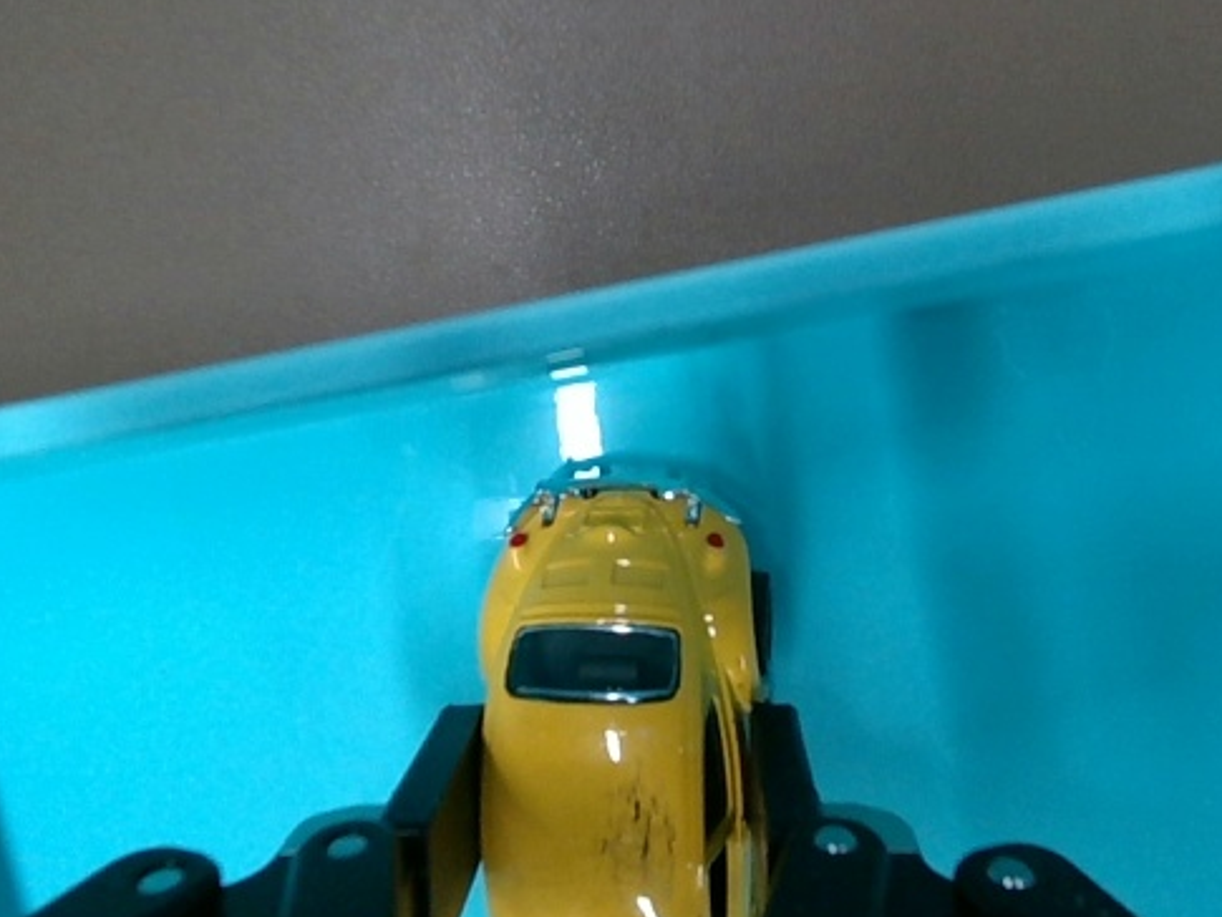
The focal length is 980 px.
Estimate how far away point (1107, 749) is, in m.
0.164
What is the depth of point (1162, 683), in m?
0.162
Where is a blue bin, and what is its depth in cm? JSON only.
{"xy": [1099, 477], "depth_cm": 16.0}
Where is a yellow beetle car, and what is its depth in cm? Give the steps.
Position in the image: (628, 610)
Edges: (485, 729), (747, 729)
Size in pixels = 747 - 485 = 262 px
Actual size ≈ 3.9 cm
Depth = focal length · actual size / size in pixels = 980 · 3.9 / 262 = 14.6 cm
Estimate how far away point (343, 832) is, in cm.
11.8
